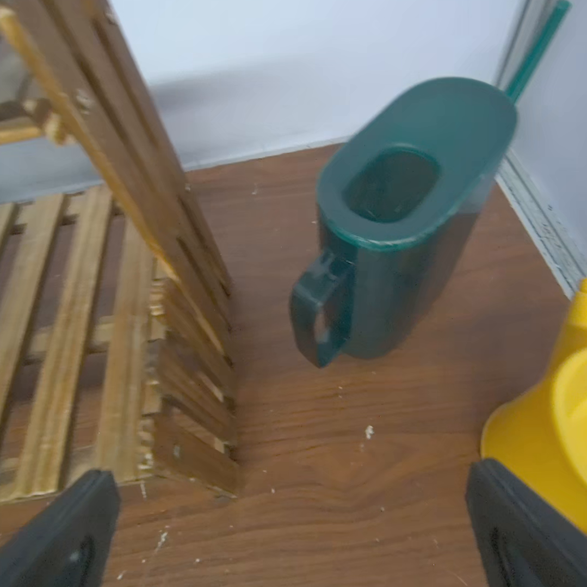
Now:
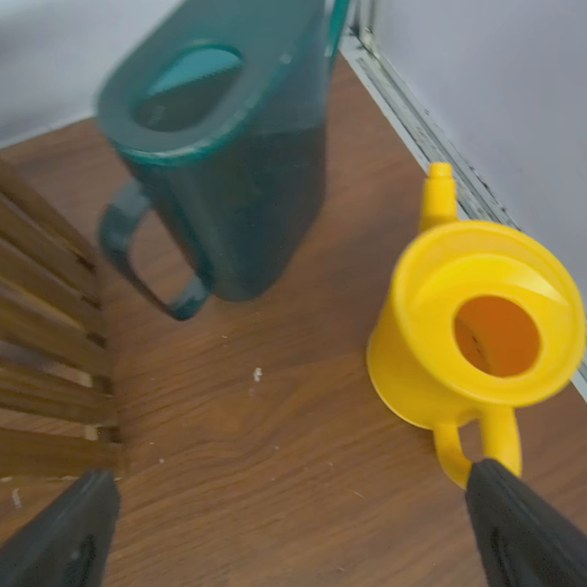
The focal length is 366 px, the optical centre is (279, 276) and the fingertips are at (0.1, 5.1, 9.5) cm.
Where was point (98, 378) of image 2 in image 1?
[227, 398]
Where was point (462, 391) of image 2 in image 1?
out of view
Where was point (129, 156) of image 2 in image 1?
[339, 234]
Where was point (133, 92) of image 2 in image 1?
[344, 178]
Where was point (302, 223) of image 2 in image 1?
[430, 299]
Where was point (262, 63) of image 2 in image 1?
[461, 176]
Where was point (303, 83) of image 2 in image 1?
[479, 190]
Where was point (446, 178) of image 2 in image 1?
out of view
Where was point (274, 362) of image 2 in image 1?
[386, 424]
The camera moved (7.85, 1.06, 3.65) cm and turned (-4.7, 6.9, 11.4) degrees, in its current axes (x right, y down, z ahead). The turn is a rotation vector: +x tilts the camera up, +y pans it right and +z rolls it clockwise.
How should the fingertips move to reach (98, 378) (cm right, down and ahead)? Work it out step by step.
In image 1: (227, 398)
Lens distortion: small
With the camera's turn undone = (227, 398) rotated by (4.7, -6.9, -11.4) degrees = (206, 380)
Parallax in x = 206 - 98 = 108 px
Pixels from centre = 206 - 279 = -73 px
Depth = (focal length * move right - pixels from centre * move ahead) / parallax = (366 * 7.85 - (-73) * 3.65) / 108 = (2873.1 - (-266.45)) / 108 = 3139.55 / 108 = 29.1 cm
Right of the camera ~ -14.5 cm
Down from the camera ~ 7.6 cm
From the fingertips = (right, down, depth) - fingertips = (-14.5, 7.6, 29.1) - (0.1, 5.1, 9.5) = (-14.6, 2.5, 19.6) cm
Between the fingers? no
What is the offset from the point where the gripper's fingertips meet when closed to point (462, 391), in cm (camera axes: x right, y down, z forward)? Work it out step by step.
In image 1: out of view, so can't triangulate
Estimated depth ~ 17.3 cm
Right of the camera ~ 8.6 cm
Down from the camera ~ 5.0 cm
From the fingertips = (right, down, depth) - fingertips = (8.6, 5.0, 17.3) - (0.1, 5.1, 9.5) = (8.5, -0.1, 7.8) cm
Between the fingers? no
